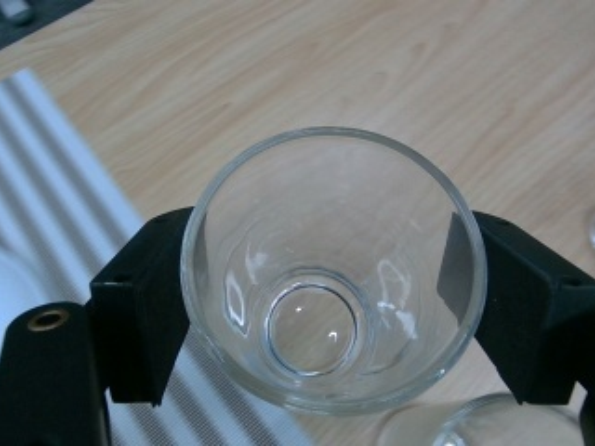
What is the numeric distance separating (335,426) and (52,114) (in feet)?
1.04

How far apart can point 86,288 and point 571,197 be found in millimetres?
341

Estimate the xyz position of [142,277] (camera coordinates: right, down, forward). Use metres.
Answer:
(-0.028, 0.010, 0.071)

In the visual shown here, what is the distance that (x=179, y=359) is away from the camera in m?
0.24

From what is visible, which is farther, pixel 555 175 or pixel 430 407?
pixel 555 175

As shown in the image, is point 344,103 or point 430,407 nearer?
point 430,407

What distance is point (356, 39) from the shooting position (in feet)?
1.17

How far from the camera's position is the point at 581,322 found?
7.2 cm

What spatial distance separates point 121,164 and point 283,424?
21.7cm

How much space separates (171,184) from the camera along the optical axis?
296 mm

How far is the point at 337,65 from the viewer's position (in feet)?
1.12

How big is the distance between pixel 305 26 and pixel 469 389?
315 millimetres

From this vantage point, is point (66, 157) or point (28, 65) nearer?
point (66, 157)

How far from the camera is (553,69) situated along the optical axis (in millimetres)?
339

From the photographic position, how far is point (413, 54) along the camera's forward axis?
34.7 cm

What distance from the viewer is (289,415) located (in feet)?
0.76

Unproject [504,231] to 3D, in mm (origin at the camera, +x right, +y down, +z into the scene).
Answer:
(46, 2, 90)
